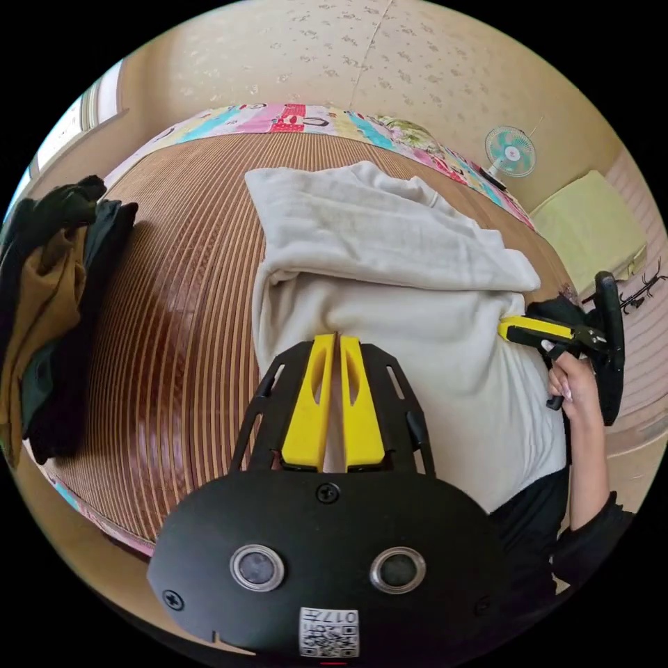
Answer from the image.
**Question:** Which one's nearer, the point at [199, 346] or the point at [204, 266]? Answer in a sentence.
**Answer:** Measured from the camera, the closer of the point at [199, 346] and the point at [204, 266] is the point at [199, 346].

**Question:** What's the distance to the point at [224, 310] from the camera position? Answer in a sentence.
**Answer:** The range from the camera to the point at [224, 310] is 8.0 inches.

**Question:** So how far away from us is the point at [177, 386] in this picture? Answer in a sentence.
**Answer:** The point at [177, 386] has a depth from the camera of 6.4 inches.

**Question:** From the viewpoint of this shot, is the point at [256, 239] under 14 inches away? (yes/no)
**Answer:** Yes.

